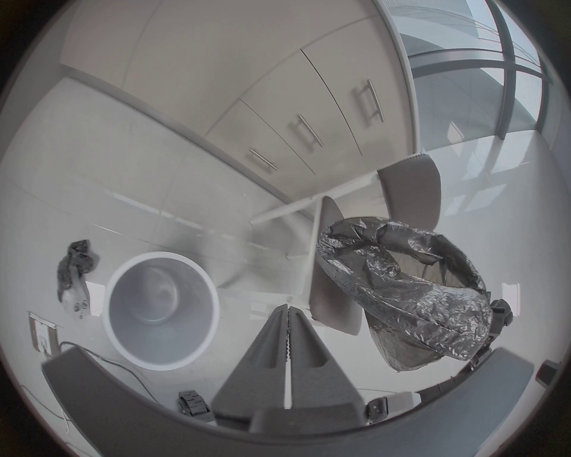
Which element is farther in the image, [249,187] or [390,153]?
[249,187]

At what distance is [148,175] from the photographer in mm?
406

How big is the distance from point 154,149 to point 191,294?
53.4 cm

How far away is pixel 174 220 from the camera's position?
1.552ft

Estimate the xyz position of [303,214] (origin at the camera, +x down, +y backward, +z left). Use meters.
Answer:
(-0.114, -1.188, -0.136)

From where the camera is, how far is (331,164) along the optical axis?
618 millimetres

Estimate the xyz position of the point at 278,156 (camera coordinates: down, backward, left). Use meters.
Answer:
(-0.298, -0.596, 0.031)

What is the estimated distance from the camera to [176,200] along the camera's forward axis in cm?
48.7

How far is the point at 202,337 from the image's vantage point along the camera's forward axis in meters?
0.24

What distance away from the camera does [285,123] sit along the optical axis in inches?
17.92

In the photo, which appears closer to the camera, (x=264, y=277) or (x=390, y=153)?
(x=390, y=153)

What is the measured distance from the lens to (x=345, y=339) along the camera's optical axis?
102.5 centimetres

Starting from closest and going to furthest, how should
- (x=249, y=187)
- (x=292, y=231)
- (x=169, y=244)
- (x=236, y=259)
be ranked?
(x=169, y=244)
(x=236, y=259)
(x=249, y=187)
(x=292, y=231)

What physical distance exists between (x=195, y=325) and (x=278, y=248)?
2.092 feet

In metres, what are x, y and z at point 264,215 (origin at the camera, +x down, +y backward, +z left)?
(-0.062, -0.700, 0.098)

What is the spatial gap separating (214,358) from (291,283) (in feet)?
1.94

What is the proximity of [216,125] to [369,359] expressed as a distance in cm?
163.6

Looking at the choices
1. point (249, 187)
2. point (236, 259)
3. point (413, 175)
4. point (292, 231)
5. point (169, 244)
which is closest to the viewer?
point (413, 175)

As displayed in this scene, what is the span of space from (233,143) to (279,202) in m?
0.51

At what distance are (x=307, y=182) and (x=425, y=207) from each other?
20.81 inches

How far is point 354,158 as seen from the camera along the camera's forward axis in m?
0.57

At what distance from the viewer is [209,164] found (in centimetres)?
62.2
